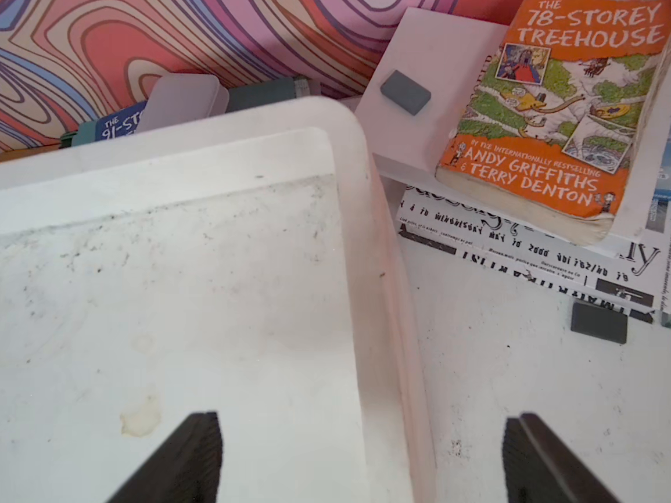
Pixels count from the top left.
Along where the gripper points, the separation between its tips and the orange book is 234 millimetres.
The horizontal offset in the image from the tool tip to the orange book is 135 millimetres right.
